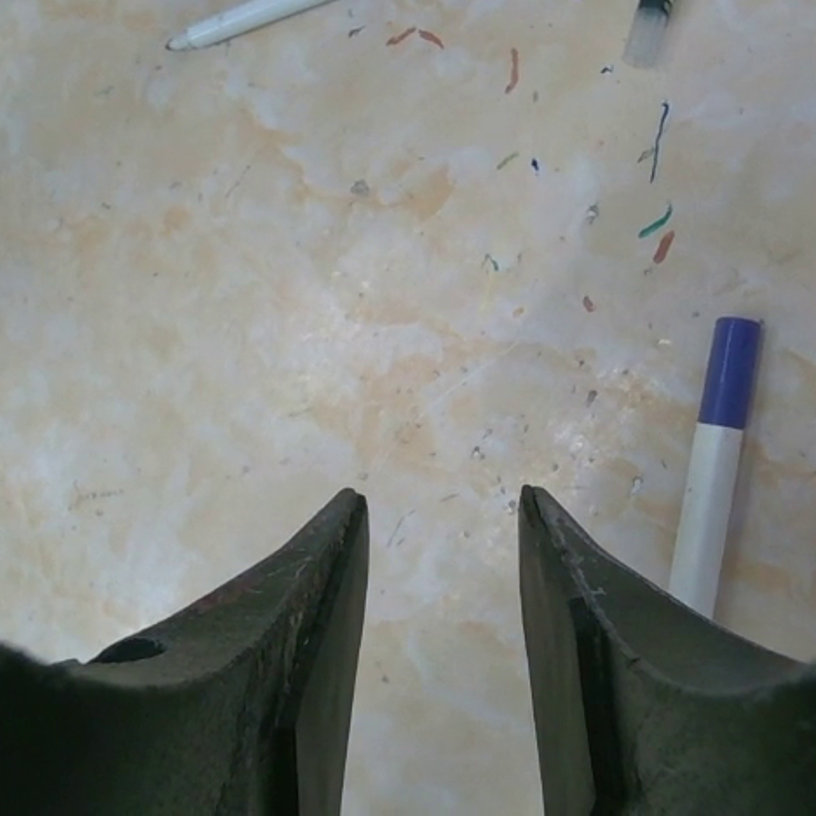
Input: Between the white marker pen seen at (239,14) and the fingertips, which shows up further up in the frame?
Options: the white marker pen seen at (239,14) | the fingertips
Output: the white marker pen seen at (239,14)
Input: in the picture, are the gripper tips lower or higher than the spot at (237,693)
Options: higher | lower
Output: higher
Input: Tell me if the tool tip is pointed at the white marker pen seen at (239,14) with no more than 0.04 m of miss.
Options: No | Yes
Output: No
